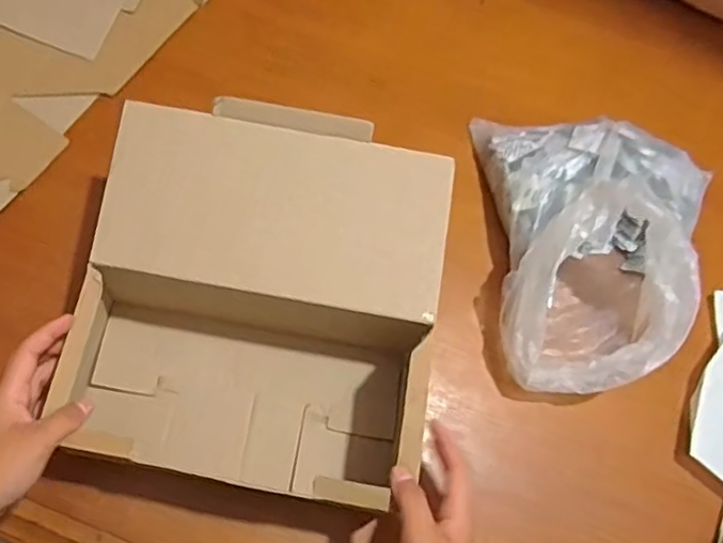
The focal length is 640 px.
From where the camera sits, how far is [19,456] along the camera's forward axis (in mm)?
385

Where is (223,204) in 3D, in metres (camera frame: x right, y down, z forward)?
(-0.113, -0.052, 0.503)

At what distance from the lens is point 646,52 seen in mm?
780

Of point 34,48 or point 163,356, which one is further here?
point 34,48

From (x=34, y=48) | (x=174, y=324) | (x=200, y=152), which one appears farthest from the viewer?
(x=34, y=48)

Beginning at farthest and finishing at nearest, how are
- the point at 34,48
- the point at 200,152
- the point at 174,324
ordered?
1. the point at 34,48
2. the point at 174,324
3. the point at 200,152

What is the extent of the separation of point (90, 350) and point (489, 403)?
0.353 metres

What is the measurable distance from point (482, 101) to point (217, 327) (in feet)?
1.221

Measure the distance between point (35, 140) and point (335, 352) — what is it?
1.168ft

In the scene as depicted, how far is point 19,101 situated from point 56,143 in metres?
0.060

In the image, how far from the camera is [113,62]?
639 mm

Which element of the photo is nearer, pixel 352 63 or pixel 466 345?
pixel 466 345

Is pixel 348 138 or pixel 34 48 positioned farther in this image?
pixel 34 48

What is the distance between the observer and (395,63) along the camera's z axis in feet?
2.322

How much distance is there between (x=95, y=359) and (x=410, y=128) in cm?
38.6

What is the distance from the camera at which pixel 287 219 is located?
510 millimetres

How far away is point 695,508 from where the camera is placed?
0.579 metres

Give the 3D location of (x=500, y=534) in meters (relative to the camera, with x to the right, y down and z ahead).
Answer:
(0.111, 0.221, 0.554)

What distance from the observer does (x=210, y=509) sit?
51.0cm

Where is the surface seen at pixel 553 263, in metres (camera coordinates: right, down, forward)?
(0.150, -0.004, 0.559)

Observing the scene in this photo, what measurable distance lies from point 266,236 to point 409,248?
0.111 m

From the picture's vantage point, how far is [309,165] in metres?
0.514

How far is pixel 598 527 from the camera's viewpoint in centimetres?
56.6
